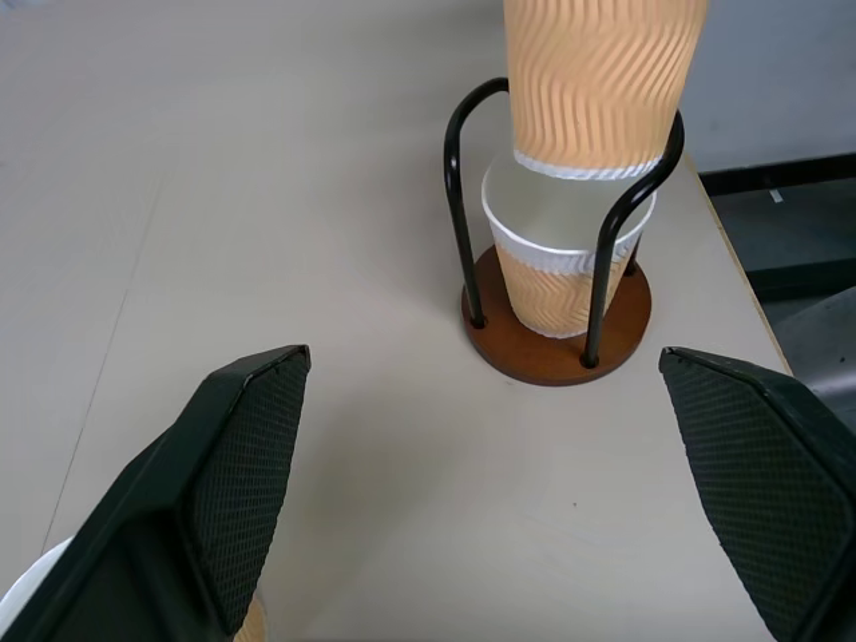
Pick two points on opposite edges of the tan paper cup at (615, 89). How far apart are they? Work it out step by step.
Actual size ≈ 5.6 cm
Edges: (510, 89), (682, 89)
Apparent size = 682 − 510 = 172 px
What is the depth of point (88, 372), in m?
0.340
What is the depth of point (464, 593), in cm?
24.1
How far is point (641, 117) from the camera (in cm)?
17.0
